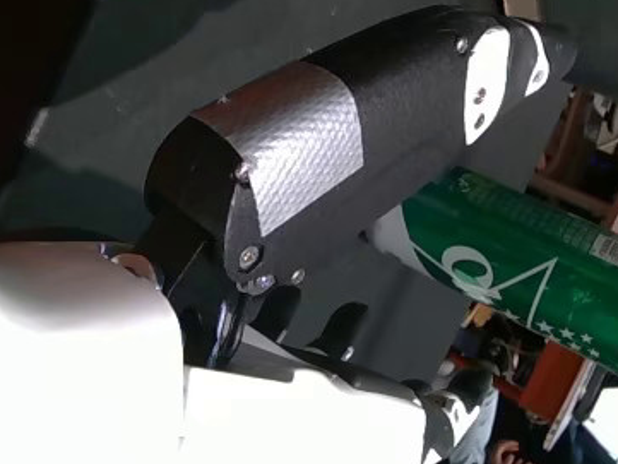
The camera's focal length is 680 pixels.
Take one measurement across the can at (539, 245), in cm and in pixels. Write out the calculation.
Real size ≈ 4.8 cm
Edges: (506, 313), (558, 209)
Size in pixels = √((558 - 506)² + (313 - 209)²) = 116 px
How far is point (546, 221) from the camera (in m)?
0.272
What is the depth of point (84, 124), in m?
0.150
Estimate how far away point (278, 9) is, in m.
0.192
